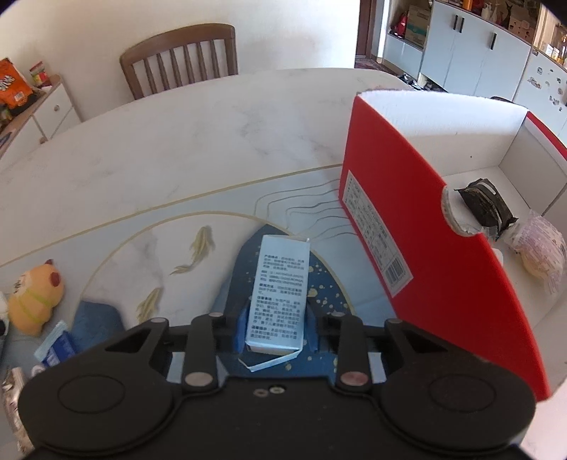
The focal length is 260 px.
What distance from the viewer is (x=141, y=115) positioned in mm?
362

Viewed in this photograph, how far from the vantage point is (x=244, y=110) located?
0.341 m

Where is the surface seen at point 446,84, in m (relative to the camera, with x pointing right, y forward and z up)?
(1.438, 1.607, 1.347)

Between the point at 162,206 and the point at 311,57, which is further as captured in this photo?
the point at 311,57

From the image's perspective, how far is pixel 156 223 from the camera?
238 mm

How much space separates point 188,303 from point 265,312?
93 millimetres

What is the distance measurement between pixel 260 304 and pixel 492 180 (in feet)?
1.114

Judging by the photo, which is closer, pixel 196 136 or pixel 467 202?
pixel 467 202

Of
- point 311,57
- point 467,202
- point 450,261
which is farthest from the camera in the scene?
point 311,57

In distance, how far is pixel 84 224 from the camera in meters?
0.244

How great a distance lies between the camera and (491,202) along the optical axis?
0.657ft

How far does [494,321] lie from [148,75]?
1184mm

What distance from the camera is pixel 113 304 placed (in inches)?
7.64

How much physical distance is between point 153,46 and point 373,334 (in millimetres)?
1105

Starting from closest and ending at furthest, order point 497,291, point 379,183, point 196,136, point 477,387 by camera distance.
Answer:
point 477,387 → point 497,291 → point 379,183 → point 196,136

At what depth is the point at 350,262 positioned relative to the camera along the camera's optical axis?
0.211 meters

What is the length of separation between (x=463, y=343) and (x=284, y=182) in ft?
0.694

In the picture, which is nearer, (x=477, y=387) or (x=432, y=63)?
(x=477, y=387)

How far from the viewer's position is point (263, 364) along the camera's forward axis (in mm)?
161

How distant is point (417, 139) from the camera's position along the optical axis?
200mm

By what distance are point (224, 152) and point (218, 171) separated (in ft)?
0.110

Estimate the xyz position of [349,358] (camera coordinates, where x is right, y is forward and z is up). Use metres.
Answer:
(0.020, 0.065, -0.032)

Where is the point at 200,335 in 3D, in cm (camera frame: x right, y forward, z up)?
(-2.5, 8.0, -3.0)
